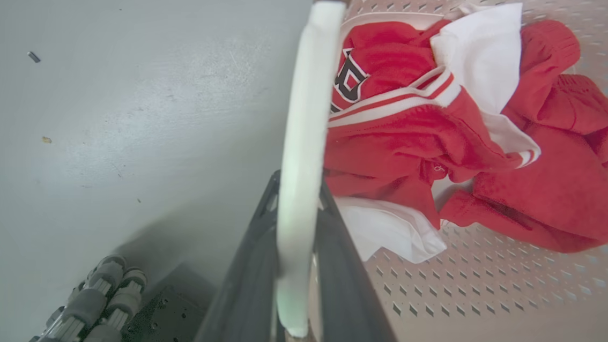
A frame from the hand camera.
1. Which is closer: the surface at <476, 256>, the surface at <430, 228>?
The surface at <430, 228> sits closer.
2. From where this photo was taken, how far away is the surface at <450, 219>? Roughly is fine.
Somewhere near 10 in.
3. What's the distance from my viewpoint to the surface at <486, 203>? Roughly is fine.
It's 10 in away.
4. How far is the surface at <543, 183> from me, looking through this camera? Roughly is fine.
About 9 in from the camera.
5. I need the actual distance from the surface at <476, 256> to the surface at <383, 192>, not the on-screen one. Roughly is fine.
Just about 5 in.
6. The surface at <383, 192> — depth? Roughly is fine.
9 in or so.
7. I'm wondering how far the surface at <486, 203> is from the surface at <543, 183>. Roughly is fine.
Estimated: 2 in.
